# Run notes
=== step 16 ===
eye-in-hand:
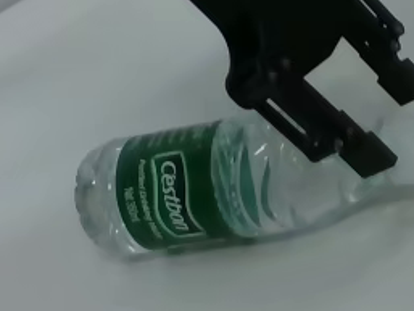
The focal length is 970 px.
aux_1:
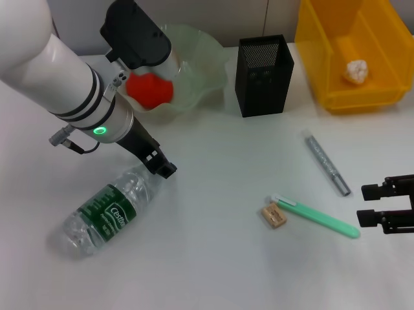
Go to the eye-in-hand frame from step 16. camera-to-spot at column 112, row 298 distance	0.499 m
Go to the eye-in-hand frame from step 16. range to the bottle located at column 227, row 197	0.451 m
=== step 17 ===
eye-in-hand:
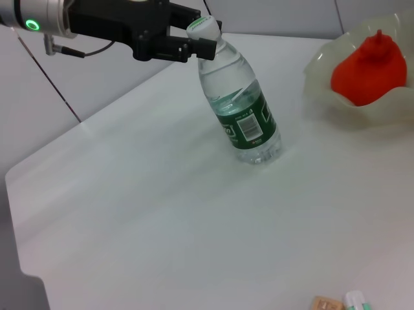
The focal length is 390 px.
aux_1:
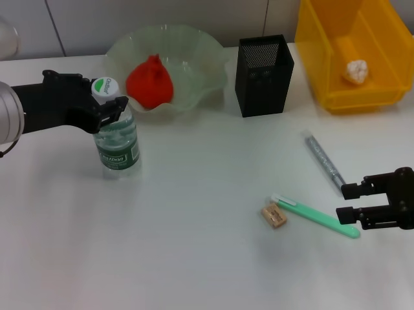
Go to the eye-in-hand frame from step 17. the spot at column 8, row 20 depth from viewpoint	0.380 m
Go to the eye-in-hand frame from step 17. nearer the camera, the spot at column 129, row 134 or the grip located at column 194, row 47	The grip located at column 194, row 47
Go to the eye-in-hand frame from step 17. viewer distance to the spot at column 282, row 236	0.373 m
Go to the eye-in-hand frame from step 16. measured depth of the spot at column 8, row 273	0.559 m
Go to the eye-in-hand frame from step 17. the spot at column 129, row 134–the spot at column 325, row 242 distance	0.468 m
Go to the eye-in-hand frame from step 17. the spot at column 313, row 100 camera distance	0.548 m
